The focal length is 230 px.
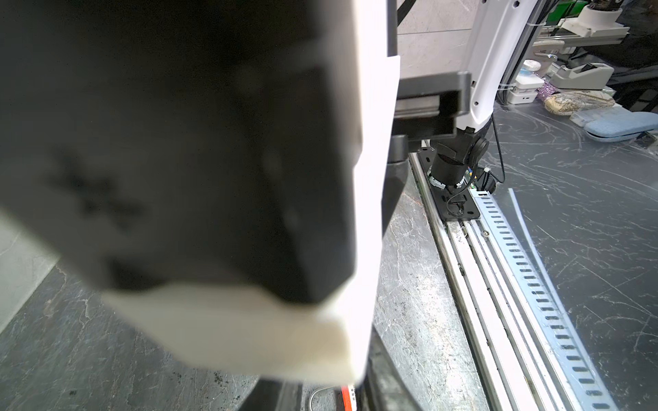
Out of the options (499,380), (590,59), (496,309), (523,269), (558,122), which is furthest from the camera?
(590,59)

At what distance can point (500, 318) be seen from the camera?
0.333m

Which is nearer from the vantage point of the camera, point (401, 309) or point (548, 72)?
point (401, 309)

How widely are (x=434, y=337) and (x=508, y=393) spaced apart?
0.302 ft

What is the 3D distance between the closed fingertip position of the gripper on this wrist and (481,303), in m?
0.350

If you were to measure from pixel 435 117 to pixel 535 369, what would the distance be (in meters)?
0.373

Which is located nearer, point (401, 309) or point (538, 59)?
point (401, 309)

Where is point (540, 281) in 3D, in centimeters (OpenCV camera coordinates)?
(32.6, 12.4, 35.3)

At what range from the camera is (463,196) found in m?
0.449

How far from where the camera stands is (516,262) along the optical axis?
0.373 m

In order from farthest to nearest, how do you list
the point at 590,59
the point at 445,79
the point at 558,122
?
the point at 590,59, the point at 558,122, the point at 445,79

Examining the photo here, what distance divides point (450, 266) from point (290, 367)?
0.414m

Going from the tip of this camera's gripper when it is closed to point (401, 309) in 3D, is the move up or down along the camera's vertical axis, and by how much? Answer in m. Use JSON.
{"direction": "down", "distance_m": 0.109}

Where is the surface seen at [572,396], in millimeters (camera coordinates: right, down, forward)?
(285, 221, 269)

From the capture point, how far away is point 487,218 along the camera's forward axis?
1.407ft

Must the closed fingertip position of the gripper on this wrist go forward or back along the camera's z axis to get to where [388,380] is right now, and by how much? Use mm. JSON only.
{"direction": "back", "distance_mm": 30}

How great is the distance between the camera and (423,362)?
301 mm

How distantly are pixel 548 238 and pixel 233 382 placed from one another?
1.750ft

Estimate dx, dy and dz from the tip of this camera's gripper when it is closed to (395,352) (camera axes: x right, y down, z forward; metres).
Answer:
(0.091, 0.148, 0.215)

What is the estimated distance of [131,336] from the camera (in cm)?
34.3

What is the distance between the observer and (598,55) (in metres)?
0.910

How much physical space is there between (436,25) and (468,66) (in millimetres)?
343

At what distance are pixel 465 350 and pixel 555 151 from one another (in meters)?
0.492

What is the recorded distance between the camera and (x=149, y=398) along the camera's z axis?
0.296 meters

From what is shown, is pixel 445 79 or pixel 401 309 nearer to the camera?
pixel 445 79

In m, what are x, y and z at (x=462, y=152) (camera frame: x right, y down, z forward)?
(0.232, -0.068, 0.398)

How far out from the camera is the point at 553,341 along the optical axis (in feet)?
0.995
